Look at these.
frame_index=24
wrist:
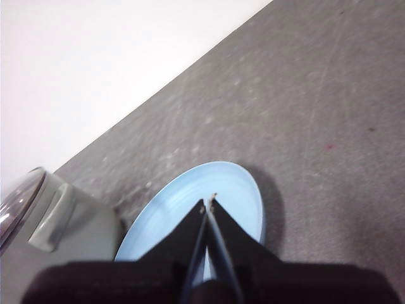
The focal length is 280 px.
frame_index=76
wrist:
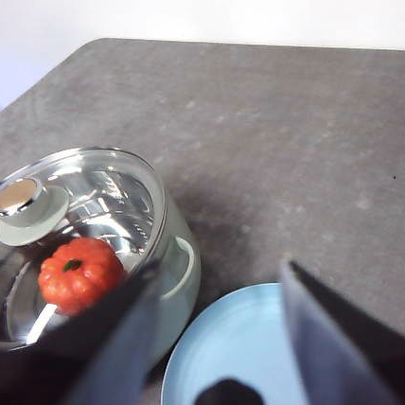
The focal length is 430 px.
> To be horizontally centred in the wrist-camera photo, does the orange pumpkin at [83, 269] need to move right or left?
Right
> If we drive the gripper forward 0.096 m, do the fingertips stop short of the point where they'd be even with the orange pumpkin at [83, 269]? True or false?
True
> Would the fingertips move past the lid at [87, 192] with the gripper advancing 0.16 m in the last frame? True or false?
False
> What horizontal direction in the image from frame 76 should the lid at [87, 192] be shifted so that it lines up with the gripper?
Right
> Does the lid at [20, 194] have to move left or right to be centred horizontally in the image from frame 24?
Right
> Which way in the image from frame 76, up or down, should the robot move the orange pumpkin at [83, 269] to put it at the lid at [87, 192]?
Up
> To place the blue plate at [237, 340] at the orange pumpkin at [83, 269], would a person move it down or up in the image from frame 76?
Up
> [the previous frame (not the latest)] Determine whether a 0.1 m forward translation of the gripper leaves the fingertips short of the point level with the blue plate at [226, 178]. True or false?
True
